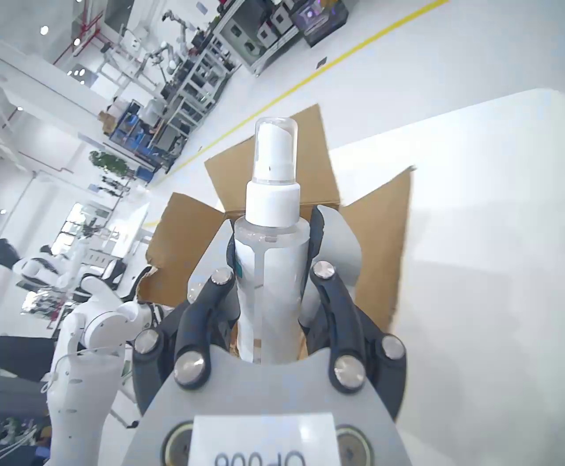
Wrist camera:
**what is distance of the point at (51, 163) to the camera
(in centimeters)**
505.7 centimeters

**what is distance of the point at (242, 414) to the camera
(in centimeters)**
4.9 centimeters

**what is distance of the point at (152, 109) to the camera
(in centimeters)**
474.4 centimeters

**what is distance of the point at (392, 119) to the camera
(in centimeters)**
120.2 centimeters

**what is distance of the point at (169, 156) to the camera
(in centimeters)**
511.3 centimeters

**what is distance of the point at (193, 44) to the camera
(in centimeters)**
429.7 centimeters

